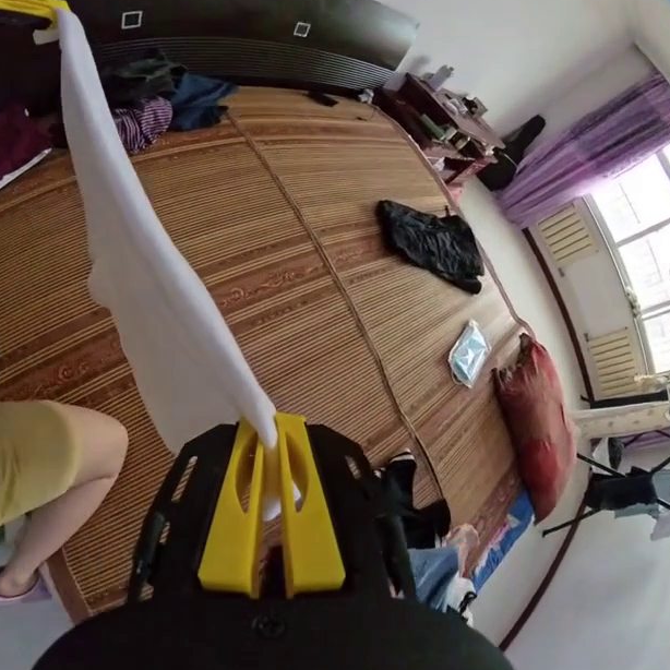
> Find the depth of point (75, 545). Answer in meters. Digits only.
0.53
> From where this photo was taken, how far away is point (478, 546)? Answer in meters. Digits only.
1.26
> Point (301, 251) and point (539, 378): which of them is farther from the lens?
point (539, 378)
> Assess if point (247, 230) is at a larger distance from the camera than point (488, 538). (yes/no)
no
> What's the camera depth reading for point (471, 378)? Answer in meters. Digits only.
1.47
